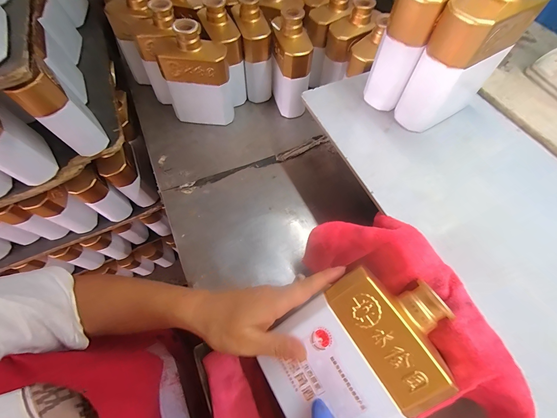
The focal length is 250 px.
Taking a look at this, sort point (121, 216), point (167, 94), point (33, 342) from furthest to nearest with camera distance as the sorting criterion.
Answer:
point (121, 216) → point (167, 94) → point (33, 342)

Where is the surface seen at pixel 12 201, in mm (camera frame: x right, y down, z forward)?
(-442, -13, 420)

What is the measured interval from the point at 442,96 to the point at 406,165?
0.11 metres

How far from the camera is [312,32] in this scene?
18.03 inches

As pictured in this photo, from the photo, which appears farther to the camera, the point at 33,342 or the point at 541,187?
the point at 541,187

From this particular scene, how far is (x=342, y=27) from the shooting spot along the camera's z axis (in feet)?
1.43

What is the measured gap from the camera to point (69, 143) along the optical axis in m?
0.41

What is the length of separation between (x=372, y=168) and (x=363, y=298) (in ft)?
0.81

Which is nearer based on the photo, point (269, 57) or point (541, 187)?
point (541, 187)

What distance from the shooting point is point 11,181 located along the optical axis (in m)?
0.41

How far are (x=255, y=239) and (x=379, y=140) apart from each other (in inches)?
9.38

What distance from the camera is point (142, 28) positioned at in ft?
1.54

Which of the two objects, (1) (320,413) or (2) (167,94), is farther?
(2) (167,94)

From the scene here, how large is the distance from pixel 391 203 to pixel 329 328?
263 millimetres

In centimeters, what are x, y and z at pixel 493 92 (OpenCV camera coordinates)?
(30.7, -16.6, 36.0)

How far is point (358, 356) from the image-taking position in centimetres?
20.7

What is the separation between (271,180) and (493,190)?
12.67 inches

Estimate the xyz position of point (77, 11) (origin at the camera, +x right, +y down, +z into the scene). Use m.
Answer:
(-0.524, -0.515, 0.657)

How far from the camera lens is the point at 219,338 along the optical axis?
0.757 ft

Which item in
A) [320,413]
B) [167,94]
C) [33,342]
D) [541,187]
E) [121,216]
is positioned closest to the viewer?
[320,413]

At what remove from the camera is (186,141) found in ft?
1.60

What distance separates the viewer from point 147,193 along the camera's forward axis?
1.891 feet

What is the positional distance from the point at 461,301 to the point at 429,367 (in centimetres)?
6.4
